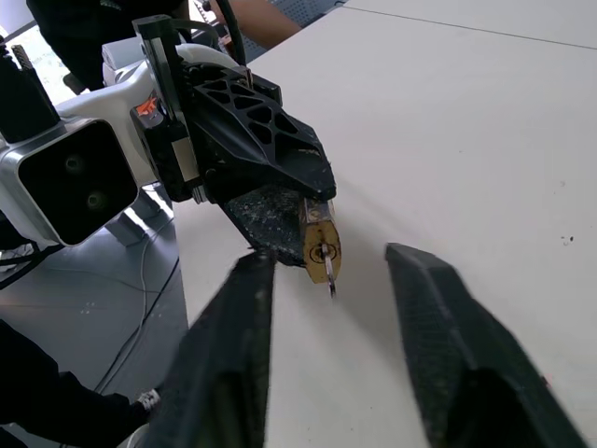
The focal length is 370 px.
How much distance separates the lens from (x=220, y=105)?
123mm

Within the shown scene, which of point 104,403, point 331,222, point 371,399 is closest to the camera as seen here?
point 331,222

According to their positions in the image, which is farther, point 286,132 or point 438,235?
point 438,235

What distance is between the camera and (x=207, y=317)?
0.225 feet

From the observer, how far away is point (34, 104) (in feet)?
0.42

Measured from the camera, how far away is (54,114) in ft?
0.44

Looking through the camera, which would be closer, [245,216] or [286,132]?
[286,132]

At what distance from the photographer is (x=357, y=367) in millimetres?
191

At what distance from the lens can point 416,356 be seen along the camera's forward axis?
77mm

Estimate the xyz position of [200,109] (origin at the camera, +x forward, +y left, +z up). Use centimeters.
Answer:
(13.4, 3.4, 4.2)

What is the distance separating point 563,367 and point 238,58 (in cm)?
21.2

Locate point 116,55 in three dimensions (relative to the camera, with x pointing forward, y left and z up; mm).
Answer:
(182, 89, 84)

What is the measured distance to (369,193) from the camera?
0.28 m

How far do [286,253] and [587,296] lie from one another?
0.474 ft

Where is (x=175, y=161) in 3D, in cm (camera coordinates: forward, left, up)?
(14.8, 4.7, 2.5)

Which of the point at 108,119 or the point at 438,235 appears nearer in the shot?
the point at 108,119

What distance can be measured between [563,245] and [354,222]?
0.404 feet

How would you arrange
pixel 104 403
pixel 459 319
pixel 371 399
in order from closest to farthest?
pixel 459 319, pixel 371 399, pixel 104 403

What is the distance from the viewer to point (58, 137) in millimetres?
128

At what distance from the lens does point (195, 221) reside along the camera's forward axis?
35.3 cm

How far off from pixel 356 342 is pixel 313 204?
12.2 cm

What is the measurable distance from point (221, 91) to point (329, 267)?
7.3 centimetres

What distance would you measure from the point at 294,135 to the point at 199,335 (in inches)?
2.63
